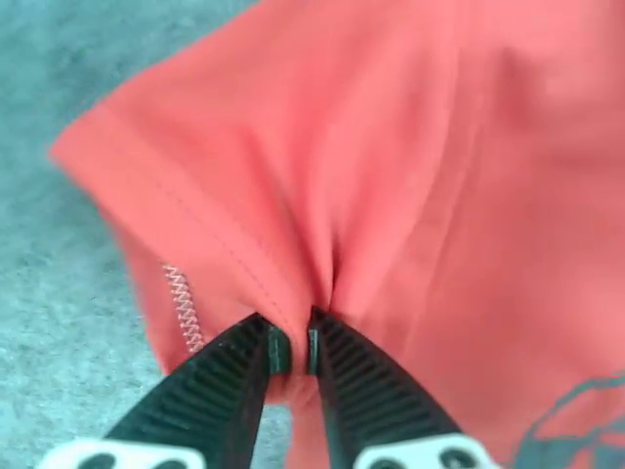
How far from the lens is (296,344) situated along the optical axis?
12.4 centimetres

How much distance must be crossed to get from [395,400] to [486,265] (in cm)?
6.7

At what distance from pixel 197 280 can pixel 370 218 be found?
5.5cm

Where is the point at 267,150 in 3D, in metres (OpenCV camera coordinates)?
(-0.015, -0.023, 0.122)

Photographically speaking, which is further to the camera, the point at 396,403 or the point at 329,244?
the point at 329,244

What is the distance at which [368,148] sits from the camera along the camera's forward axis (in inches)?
4.91

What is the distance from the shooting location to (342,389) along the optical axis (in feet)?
0.310

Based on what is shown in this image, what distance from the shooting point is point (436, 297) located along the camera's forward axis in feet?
0.475

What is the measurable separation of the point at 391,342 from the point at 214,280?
0.205 feet

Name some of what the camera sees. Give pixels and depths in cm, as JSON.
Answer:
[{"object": "red shirt", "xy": [411, 148], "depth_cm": 12.6}]

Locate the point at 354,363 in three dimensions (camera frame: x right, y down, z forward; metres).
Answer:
(0.007, 0.030, 0.103)

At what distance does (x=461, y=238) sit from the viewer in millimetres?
138

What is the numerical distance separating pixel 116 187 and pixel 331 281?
67 millimetres

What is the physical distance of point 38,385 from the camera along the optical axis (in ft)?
0.528

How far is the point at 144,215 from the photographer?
12.6 cm

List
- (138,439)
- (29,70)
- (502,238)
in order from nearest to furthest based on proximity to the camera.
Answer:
(138,439) < (29,70) < (502,238)

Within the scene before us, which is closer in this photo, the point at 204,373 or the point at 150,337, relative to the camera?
the point at 204,373

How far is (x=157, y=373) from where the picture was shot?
0.523 ft
